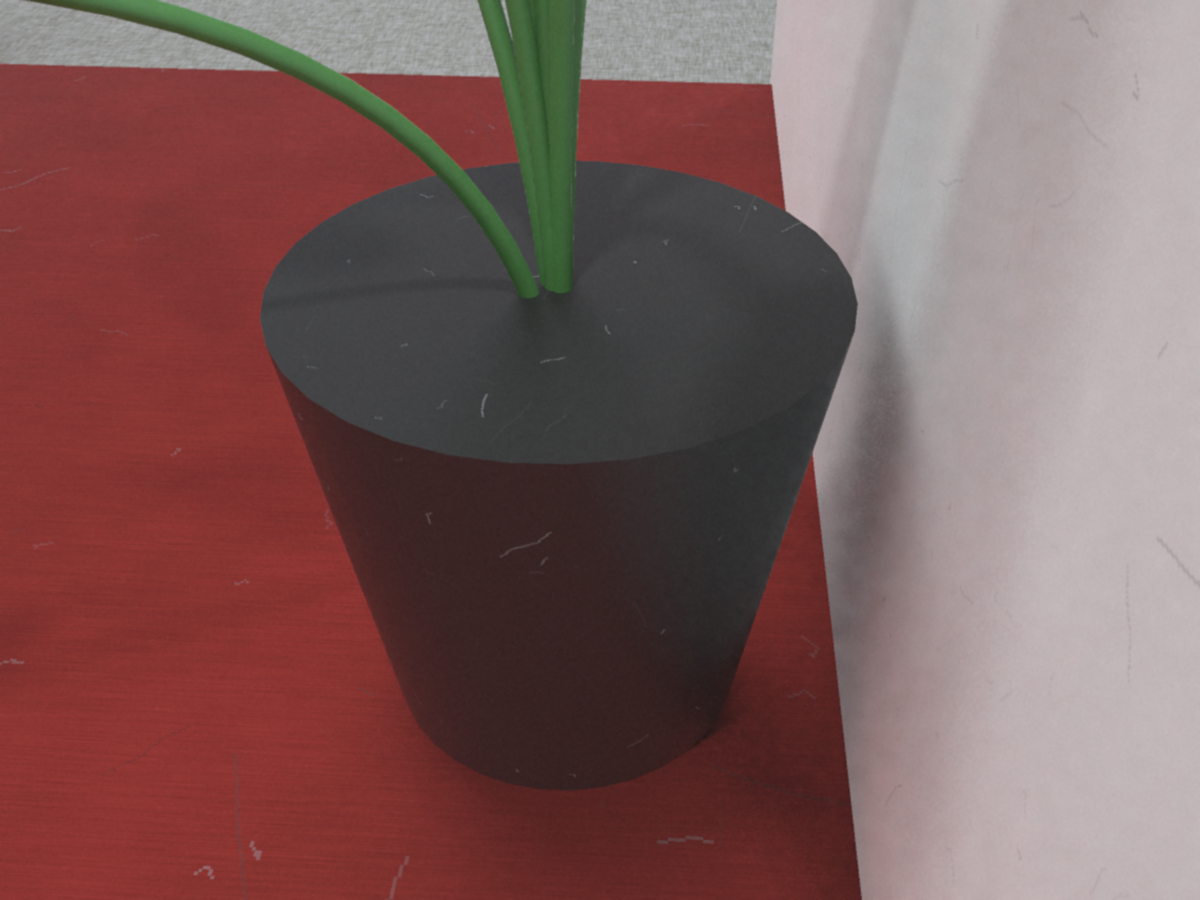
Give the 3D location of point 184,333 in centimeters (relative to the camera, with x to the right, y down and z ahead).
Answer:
(-14.0, -3.9, 43.7)

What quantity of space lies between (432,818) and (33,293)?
27.7 cm

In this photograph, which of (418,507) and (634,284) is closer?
(418,507)

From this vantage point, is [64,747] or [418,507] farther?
[64,747]

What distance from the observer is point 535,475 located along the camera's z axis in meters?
0.211

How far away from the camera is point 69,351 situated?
0.428m

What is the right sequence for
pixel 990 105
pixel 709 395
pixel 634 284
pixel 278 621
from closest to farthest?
pixel 990 105 → pixel 709 395 → pixel 634 284 → pixel 278 621

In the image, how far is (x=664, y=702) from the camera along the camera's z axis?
27.0 cm

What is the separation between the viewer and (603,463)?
210mm

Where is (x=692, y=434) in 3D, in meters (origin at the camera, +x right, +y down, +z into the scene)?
(0.015, -0.003, 0.215)

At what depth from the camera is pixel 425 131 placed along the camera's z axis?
0.571 m

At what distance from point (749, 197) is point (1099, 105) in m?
0.153

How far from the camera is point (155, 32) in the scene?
10.993 feet

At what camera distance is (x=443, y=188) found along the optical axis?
0.949ft

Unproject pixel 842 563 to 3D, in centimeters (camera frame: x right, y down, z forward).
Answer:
(5.8, 2.7, 31.2)

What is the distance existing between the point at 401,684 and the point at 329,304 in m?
0.092

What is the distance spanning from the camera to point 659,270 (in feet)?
0.852

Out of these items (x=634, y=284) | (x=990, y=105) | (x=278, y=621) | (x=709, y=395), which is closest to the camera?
(x=990, y=105)

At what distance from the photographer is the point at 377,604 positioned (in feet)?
0.875

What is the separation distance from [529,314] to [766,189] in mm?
302

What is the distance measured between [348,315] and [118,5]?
74 mm
